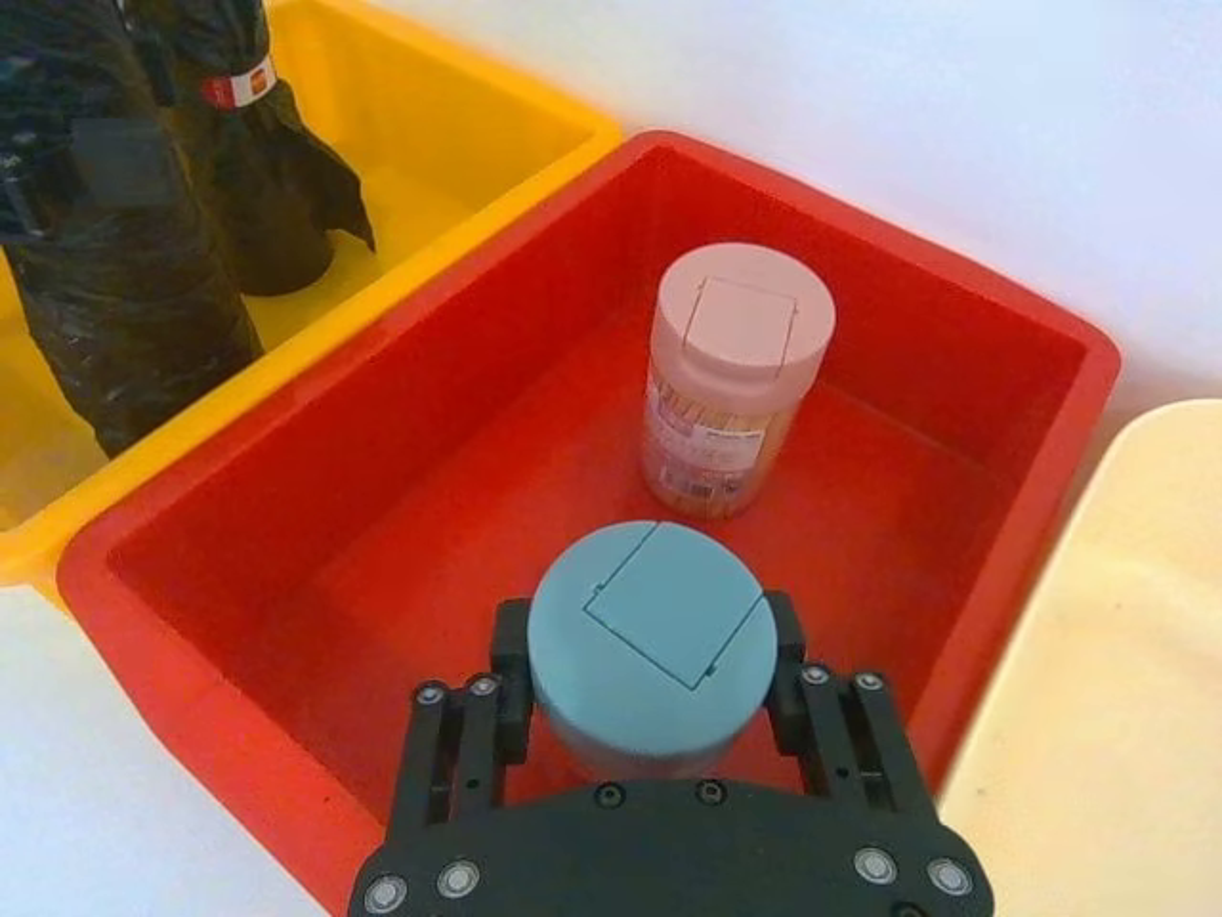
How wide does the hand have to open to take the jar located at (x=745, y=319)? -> Maybe 4.4 cm.
